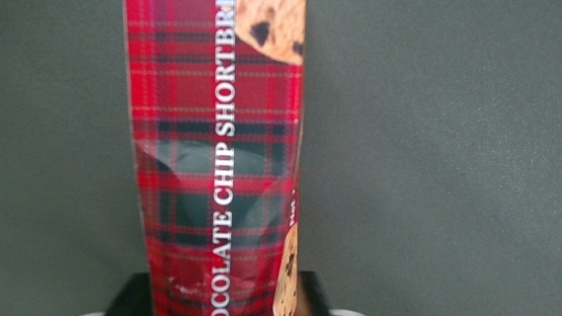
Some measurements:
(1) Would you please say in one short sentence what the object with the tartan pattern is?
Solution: It is a packet of chocolate chip shortbread.
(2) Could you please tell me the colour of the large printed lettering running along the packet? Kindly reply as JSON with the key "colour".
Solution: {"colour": "white"}
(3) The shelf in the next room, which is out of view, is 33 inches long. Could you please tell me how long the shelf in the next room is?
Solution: 33 inches long.
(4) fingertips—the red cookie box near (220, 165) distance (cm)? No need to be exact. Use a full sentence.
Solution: The straight-line distance between the gripper tips and the red cookie box near (220, 165) is 9 cm.
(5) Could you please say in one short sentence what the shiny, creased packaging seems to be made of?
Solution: It seems to be made of thin plastic film or foil.
